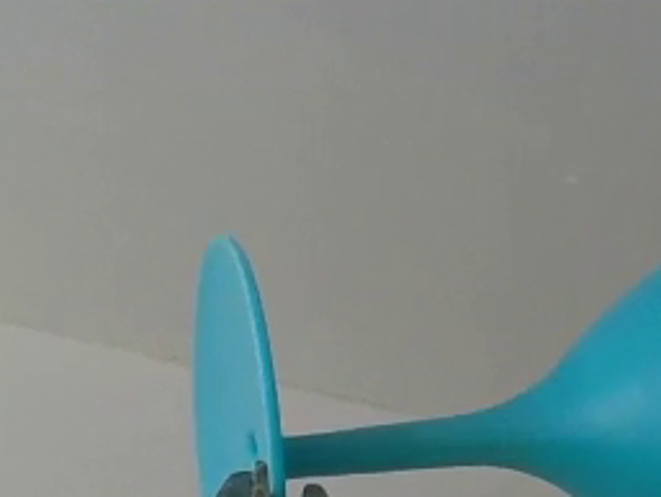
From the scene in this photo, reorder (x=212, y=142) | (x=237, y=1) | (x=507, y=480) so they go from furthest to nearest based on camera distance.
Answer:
(x=507, y=480), (x=212, y=142), (x=237, y=1)

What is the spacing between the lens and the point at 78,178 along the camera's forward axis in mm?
430

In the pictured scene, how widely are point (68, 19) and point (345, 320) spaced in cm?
20.1

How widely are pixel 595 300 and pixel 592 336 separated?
0.325 meters

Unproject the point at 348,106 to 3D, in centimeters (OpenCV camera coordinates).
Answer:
(0.7, -5.5, 41.3)

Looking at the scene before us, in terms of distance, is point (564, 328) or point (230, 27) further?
point (564, 328)

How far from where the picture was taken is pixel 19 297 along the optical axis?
1.557 feet

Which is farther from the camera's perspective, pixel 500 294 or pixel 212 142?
pixel 500 294

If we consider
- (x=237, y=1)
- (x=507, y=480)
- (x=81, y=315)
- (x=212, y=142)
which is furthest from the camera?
(x=507, y=480)

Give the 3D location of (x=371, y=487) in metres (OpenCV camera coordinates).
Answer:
(0.021, 0.124, 0.516)

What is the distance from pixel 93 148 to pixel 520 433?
0.288 m

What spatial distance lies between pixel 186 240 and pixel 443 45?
14.5 cm

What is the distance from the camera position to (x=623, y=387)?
170mm

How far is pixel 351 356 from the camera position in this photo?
52.3cm

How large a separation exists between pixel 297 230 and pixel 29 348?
14.4 cm

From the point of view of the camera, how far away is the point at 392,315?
502 millimetres

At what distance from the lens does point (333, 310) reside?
1.634 ft

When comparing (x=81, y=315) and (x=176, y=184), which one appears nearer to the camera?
(x=176, y=184)

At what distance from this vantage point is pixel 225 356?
0.171 meters

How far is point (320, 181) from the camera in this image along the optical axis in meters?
0.439

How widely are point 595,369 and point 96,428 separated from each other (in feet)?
1.112

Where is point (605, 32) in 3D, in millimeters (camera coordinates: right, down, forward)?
(102, -79, 392)

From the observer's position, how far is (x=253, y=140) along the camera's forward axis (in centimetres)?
42.2
